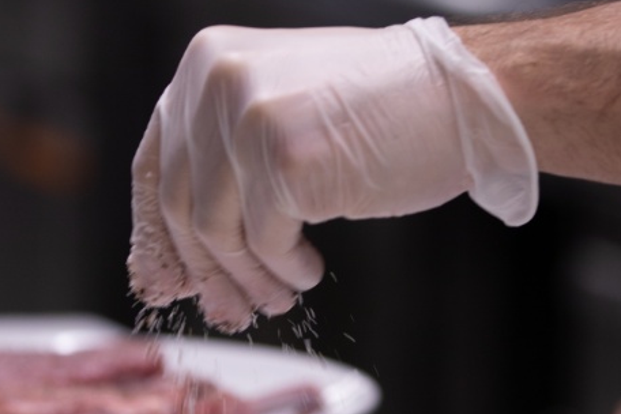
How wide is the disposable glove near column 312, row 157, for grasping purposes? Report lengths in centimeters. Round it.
~10 cm
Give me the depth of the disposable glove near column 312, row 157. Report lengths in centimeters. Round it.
~85 cm
